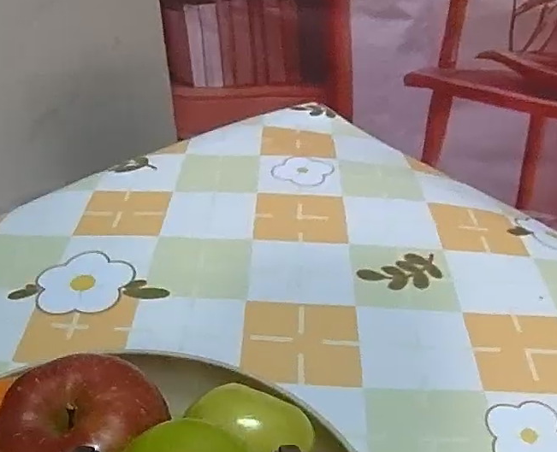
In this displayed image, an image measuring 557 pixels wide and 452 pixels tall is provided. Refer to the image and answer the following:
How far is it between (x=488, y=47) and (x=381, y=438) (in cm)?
56.8

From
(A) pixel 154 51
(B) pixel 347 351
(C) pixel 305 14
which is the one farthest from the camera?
(A) pixel 154 51

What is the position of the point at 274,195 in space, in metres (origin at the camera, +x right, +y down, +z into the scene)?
(-0.003, -0.020, 0.414)

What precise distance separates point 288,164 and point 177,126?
0.356 m

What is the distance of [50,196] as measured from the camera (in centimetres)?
42.1

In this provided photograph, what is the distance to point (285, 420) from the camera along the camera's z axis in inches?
7.90

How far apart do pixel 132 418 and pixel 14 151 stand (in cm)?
109.7

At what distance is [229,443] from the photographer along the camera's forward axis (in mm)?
141

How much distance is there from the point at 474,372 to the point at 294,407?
0.367ft

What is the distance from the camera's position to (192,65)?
2.376 feet

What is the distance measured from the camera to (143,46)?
1.014m

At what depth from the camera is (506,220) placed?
39.9 cm

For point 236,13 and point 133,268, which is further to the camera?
point 236,13

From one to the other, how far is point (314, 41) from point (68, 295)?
47.1 cm

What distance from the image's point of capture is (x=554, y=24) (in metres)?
0.663

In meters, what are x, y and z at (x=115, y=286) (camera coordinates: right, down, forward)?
(-0.087, 0.032, 0.333)

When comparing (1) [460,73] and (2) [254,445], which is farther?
(1) [460,73]

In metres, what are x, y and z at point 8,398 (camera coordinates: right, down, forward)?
(-0.086, 0.055, 0.187)

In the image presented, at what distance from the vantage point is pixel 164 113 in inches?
42.19

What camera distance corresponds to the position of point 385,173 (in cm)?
44.4

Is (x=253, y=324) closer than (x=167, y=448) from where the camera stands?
No

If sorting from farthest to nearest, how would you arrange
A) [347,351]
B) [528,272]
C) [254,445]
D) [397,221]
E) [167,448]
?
[397,221] → [528,272] → [347,351] → [254,445] → [167,448]

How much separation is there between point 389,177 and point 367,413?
0.216 m
